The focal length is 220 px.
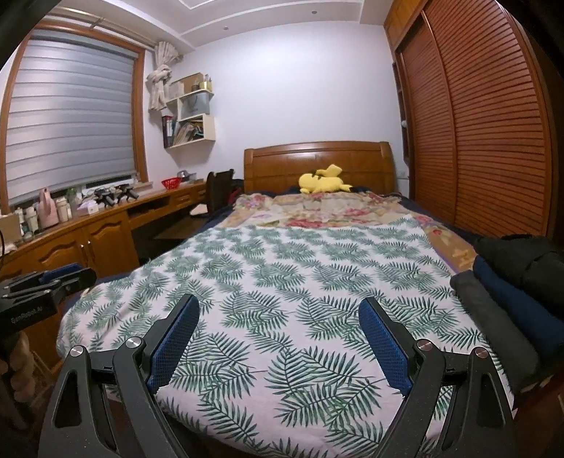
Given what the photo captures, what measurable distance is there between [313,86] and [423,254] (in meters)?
2.003

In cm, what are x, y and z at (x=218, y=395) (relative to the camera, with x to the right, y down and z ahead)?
(-10.3, 27.2, 28.3)

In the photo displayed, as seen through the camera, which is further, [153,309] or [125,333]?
[153,309]

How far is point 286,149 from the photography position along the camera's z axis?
7.006 feet

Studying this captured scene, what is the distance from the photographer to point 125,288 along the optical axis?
2.132ft

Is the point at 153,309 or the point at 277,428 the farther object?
the point at 153,309

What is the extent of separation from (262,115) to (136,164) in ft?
4.489

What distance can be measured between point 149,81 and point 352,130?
2160 millimetres

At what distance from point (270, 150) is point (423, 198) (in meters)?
1.494

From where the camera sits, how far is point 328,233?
108.0 centimetres

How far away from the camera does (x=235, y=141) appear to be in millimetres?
2252

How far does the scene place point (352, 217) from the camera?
1.354 m

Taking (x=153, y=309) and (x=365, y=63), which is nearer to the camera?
(x=153, y=309)

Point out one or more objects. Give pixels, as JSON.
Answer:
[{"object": "grey roll", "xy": [493, 318]}, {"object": "navy roll", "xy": [521, 307]}]

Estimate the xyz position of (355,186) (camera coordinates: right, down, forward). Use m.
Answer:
(0.630, -0.362, 1.827)

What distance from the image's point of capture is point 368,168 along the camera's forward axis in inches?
77.72

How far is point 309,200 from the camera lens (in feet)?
5.912

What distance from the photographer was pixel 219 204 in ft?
5.739
